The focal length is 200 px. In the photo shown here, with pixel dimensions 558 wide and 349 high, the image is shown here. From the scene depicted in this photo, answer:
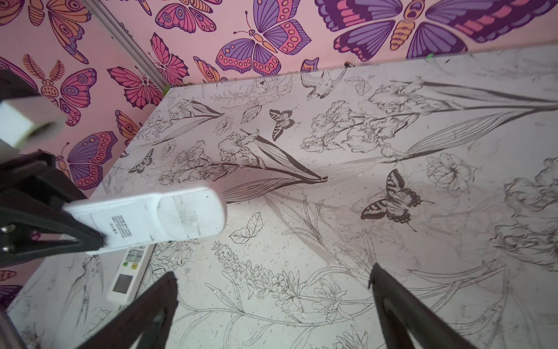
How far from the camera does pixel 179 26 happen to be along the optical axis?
0.56 m

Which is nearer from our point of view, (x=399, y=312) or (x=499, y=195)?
(x=399, y=312)

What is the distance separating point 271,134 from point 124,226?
1.008ft

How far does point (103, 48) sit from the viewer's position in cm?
61.6

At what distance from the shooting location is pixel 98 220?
0.603 ft

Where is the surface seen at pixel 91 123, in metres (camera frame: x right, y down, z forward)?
(-0.563, -0.133, 0.606)

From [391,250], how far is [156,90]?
35.15 inches

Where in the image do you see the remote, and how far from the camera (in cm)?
[157, 217], 18.8 cm

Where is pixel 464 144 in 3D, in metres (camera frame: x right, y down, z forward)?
(0.277, -0.035, 0.286)

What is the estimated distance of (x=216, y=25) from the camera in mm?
522

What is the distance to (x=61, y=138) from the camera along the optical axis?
0.55 metres

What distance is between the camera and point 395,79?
1.274ft

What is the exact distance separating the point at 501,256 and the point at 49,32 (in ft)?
3.24

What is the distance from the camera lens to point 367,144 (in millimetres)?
340

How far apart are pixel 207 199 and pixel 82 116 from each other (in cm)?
67.2

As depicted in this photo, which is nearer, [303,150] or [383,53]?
[303,150]

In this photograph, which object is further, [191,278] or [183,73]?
[183,73]

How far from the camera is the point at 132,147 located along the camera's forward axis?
2.034ft
